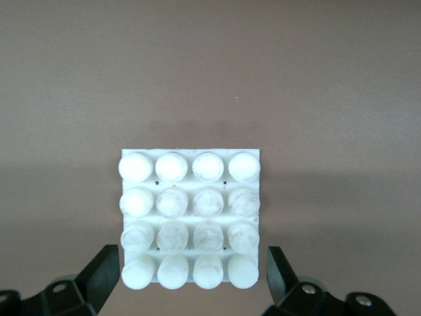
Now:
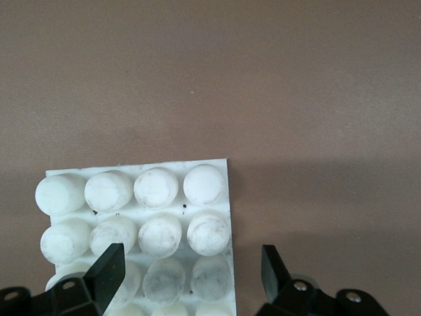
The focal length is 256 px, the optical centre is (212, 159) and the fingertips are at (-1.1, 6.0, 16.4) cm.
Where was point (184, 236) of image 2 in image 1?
[225, 204]
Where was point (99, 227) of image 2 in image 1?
[164, 193]
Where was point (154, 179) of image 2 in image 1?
[209, 159]
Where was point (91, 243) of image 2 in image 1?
[158, 204]
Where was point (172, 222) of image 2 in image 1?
[217, 193]
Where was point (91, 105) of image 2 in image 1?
[158, 101]
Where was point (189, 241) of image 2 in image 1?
[231, 207]
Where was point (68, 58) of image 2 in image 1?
[143, 64]
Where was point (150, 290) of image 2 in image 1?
[199, 241]
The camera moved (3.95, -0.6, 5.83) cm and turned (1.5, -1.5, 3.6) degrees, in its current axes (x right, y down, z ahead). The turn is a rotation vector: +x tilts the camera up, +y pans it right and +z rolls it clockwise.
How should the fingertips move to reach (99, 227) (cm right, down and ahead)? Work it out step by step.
Match in image 1: (164, 193)
Lens distortion: small
With the camera's turn undone = (164, 193) rotated by (-1.5, 1.5, -3.6) degrees = (173, 202)
Disparity in x = 173 - 99 = 74 px
Pixels from centre = 173 - 212 = -39 px
Depth = (focal length * move right - pixels from centre * move ahead) / disparity = (256 * 3.95 - (-39) * 5.83) / 74 = (1011.2 - (-227.37)) / 74 = 1238.57 / 74 = 16.7 cm
Right of the camera = (x - centre x) * depth / focal length = (99 - 212) * 16.7 / 256 = -7.4 cm
Down from the camera = (y - centre y) * depth / focal length = (227 - 159) * 16.7 / 256 = 4.4 cm
From the fingertips = (right, down, depth) - fingertips = (-7.4, 4.4, 16.7) - (-1.1, 6.0, 16.4) = (-6.3, -1.6, 0.3) cm
Between the fingers? no
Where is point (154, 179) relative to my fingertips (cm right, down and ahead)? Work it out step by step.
Match in image 1: (209, 159)
Lens distortion: small
With the camera's turn undone = (209, 159) rotated by (-1.5, 1.5, -3.6) degrees = (216, 166)
Disparity in x = 216 - 154 = 62 px
Pixels from centre = 216 - 212 = 4 px
Depth = (focal length * move right - pixels from centre * move ahead) / disparity = (256 * 3.95 - 4 * 5.83) / 62 = (1011.2 - 23.32) / 62 = 987.88 / 62 = 15.9 cm
Right of the camera = (x - centre x) * depth / focal length = (154 - 212) * 15.9 / 256 = -3.6 cm
Down from the camera = (y - centre y) * depth / focal length = (179 - 159) * 15.9 / 256 = 1.2 cm
From the fingertips = (right, down, depth) - fingertips = (-3.6, 1.2, 15.9) - (-1.1, 6.0, 16.4) = (-2.5, -4.8, -0.5) cm
Between the fingers? no
